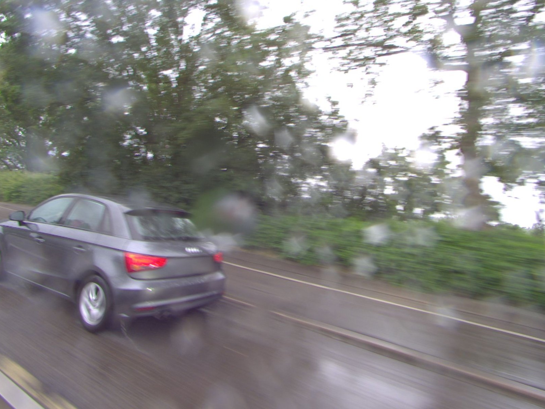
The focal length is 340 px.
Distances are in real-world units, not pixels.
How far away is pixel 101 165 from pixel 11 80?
14.4 ft

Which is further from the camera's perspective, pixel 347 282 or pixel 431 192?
pixel 431 192

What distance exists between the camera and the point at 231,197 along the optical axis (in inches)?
504

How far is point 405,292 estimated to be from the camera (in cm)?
719

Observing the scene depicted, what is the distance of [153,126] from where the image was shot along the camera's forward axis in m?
13.1

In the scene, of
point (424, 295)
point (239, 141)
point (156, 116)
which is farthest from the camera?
point (239, 141)

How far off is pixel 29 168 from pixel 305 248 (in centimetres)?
2342

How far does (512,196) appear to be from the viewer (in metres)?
15.0

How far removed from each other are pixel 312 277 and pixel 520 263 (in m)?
4.29

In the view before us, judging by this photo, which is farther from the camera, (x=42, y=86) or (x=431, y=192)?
(x=431, y=192)

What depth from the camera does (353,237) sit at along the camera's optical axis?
28.9 feet

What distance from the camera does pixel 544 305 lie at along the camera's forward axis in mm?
6497

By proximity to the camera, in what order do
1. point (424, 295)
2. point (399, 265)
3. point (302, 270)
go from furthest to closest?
1. point (302, 270)
2. point (399, 265)
3. point (424, 295)

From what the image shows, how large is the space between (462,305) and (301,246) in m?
4.13

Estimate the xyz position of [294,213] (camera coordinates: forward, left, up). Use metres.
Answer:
(10.64, -0.70, -0.28)

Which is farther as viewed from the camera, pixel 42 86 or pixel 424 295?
pixel 42 86

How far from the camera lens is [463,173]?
8.15 metres

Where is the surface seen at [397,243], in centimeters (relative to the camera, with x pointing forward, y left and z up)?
(820, -308, -92)

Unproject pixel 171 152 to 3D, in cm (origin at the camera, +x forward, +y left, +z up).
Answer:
(1209, 357, 176)

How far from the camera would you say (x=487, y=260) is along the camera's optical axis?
702cm

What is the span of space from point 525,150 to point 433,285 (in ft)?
10.7

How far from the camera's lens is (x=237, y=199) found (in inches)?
458

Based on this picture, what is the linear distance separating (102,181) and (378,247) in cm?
1155
